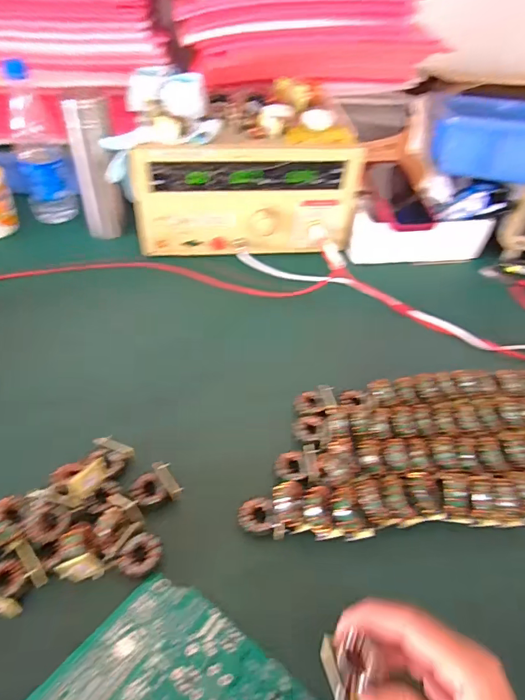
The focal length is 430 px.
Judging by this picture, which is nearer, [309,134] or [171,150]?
[171,150]

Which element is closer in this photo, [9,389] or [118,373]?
[9,389]

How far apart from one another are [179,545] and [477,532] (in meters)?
0.49

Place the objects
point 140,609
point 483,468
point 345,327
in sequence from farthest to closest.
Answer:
1. point 345,327
2. point 483,468
3. point 140,609

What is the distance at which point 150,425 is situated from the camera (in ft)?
2.43

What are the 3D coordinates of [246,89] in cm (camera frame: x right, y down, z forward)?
(-2.6, -40.1, 66.5)

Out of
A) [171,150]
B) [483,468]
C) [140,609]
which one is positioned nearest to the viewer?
[140,609]

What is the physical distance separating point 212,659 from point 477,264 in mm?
673

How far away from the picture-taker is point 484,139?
611 mm

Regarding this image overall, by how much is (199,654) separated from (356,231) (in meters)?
0.59

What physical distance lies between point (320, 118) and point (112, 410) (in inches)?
21.89

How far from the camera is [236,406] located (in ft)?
2.64

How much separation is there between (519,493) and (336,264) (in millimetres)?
386

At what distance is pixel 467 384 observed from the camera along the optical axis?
0.49 metres

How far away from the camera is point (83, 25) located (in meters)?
0.70

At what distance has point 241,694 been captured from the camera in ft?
0.97

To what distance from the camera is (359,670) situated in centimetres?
26.1

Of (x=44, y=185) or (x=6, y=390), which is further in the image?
(x=44, y=185)

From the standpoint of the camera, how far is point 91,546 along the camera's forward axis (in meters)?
0.34

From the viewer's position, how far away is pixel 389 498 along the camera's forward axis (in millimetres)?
389

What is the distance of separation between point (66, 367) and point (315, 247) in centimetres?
43.0

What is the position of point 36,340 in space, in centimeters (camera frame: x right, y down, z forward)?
(-32.8, -1.4, 60.6)

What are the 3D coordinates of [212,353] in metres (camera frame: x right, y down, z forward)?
(-0.094, 0.007, 0.787)
